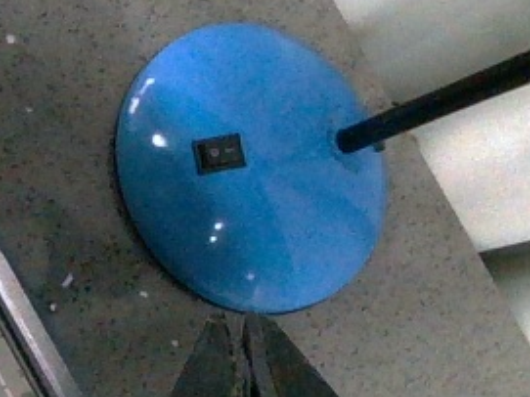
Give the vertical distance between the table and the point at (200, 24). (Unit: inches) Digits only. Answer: 0.0
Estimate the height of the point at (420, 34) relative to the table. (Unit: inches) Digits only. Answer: 0.9
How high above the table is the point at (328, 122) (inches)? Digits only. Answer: 1.1
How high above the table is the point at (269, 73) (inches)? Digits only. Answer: 0.9
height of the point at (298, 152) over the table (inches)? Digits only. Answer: 1.1
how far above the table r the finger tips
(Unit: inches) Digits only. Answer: 8.6
